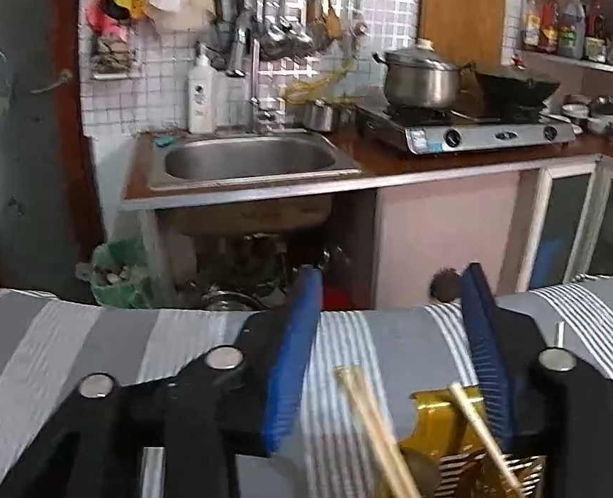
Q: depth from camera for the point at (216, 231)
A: About 107.9cm.
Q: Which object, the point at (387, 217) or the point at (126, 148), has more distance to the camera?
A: The point at (126, 148).
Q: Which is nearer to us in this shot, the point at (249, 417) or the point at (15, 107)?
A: The point at (249, 417).
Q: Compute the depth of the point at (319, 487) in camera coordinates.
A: About 34.4cm.
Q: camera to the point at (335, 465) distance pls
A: About 36.5cm.
